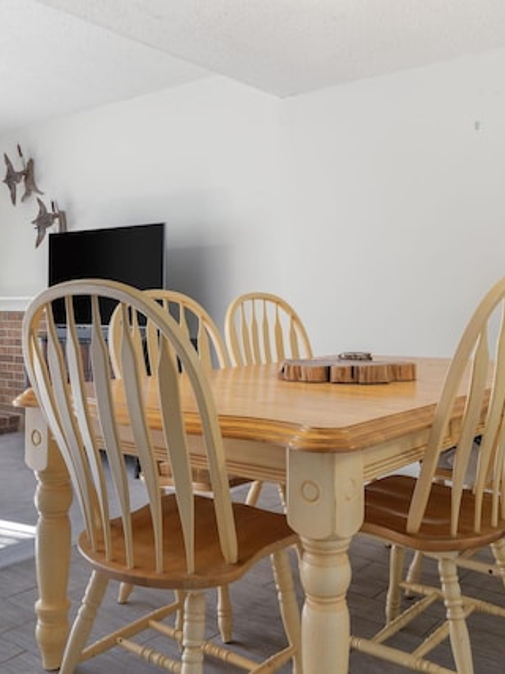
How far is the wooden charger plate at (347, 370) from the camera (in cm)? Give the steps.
Endpoints: (278, 368), (416, 373)
Actual size ≈ 36.6 cm
Size in pixels = √((416 - 278)² + (373 - 368)²) = 138 px
Focal length ≈ 680 px
Distance from the camera = focal length × actual size / size in pixels = 680 × 36.6 / 138 = 180.3 cm
